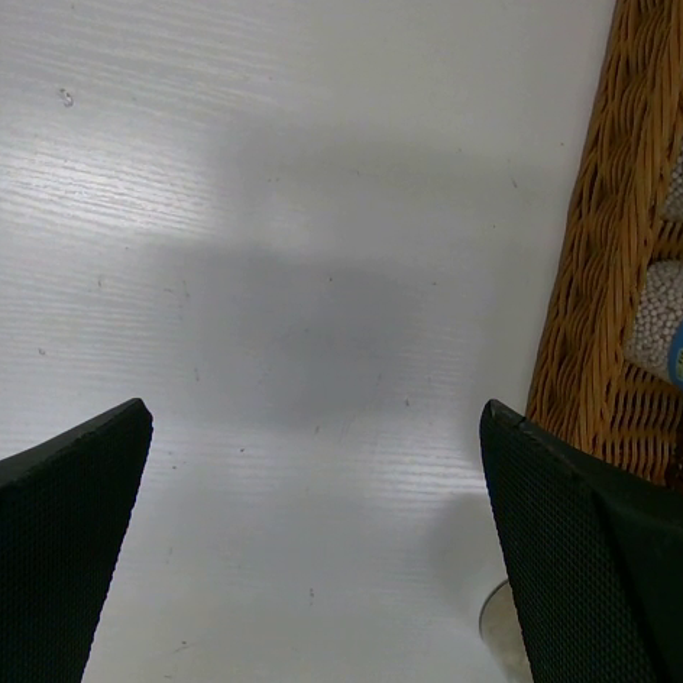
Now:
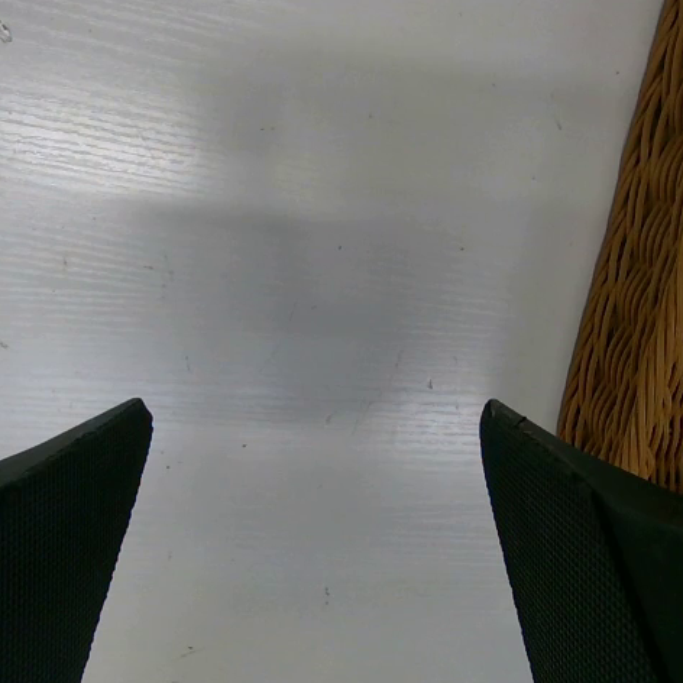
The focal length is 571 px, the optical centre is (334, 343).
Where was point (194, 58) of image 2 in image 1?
[216, 123]
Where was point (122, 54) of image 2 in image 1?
[159, 118]
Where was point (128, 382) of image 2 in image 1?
[143, 389]
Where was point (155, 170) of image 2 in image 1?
[179, 210]
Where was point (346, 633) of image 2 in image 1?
[328, 635]
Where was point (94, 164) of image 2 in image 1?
[130, 203]
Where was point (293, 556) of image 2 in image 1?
[281, 556]
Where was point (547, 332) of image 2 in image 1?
[509, 358]
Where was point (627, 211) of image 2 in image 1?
[573, 256]
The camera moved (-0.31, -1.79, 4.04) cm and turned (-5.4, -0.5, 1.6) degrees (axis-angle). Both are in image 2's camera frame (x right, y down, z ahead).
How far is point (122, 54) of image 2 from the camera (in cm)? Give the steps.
Same point in image 1: (159, 118)
Lens distortion: small
Corrected for the turn = (159, 118) rotated by (5.4, 0.5, -1.6) degrees = (150, 59)
Parallax in x = 150 - 122 = 28 px
Pixels from centre = 150 - 334 = -184 px
Depth = (focal length · move right - pixels from centre · move ahead) / parallax = (571 · (-0.31) - (-184) · 4.04) / 28 = (-177.01 - (-743.36)) / 28 = 566.35 / 28 = 20.2 cm
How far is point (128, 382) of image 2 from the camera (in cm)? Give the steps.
Same point in image 1: (143, 389)
Lens distortion: small
Corrected for the turn = (143, 389) rotated by (5.4, 0.5, -1.6) degrees = (150, 340)
Parallax in y = 340 - 382 = -42 px
Pixels from centre = 340 - 343 = -3 px
Depth = (focal length · move down - pixels from centre · move ahead) / parallax = (571 · (-1.79) - (-3) · 4.04) / (-42) = (-1022.09 - (-12.12)) / (-42) = -1009.97 / (-42) = 24.0 cm
